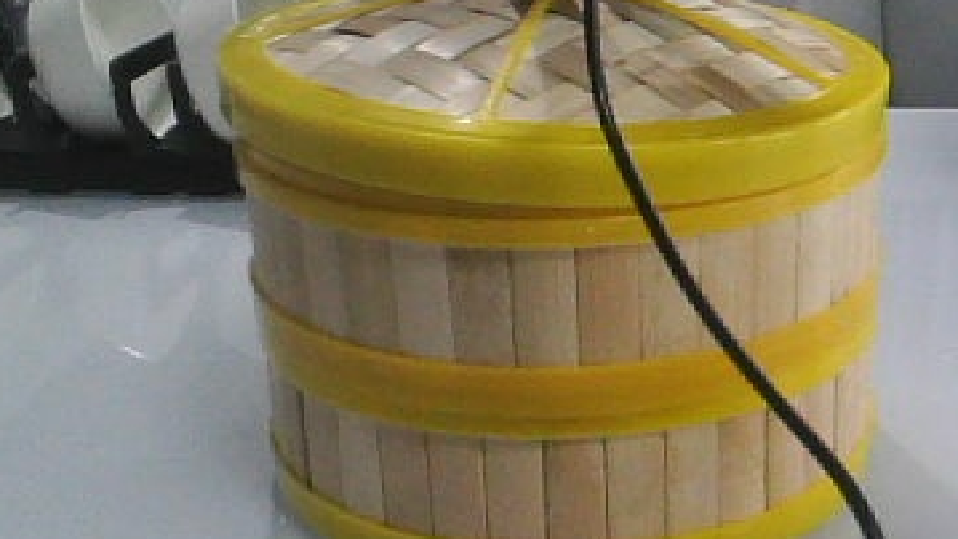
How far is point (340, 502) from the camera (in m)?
0.415
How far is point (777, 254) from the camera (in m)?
0.382
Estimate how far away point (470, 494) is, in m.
0.390
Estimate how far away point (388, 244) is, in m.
0.364
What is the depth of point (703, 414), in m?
0.387
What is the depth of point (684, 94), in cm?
37.9
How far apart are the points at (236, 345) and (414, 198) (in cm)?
25.9
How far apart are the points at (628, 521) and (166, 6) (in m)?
0.609
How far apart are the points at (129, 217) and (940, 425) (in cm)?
49.4
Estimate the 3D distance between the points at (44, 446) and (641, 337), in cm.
26.4
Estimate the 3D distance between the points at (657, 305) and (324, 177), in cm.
9.9
